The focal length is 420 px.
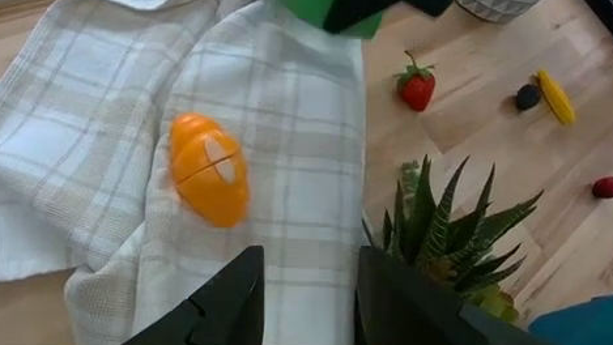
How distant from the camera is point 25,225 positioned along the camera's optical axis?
23.8cm

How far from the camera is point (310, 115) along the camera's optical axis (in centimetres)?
31.5

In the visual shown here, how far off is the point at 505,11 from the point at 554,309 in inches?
12.49

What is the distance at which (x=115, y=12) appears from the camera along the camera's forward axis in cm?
31.0

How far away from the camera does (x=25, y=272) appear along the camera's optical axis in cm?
22.9

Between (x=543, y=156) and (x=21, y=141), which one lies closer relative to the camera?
(x=21, y=141)

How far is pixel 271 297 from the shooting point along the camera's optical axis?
0.262 metres

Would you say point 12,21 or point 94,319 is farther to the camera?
point 12,21

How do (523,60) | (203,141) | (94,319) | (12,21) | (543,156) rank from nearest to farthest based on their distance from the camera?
(94,319) < (203,141) < (12,21) < (543,156) < (523,60)

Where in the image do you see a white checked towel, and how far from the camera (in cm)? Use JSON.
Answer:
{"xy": [107, 178], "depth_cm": 24.9}

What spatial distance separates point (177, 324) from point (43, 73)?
0.283 m

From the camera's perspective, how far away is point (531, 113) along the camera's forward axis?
470 millimetres

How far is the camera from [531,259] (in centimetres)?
39.2

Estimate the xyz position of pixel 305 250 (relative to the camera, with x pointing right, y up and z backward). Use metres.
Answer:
(-0.001, -0.051, -0.276)

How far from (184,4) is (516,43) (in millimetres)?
380

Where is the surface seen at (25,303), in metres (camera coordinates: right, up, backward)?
(-0.162, -0.076, -0.229)

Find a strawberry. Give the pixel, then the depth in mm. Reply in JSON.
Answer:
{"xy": [416, 84], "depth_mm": 383}

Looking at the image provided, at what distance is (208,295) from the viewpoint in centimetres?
7.4

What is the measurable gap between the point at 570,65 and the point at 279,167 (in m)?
0.429
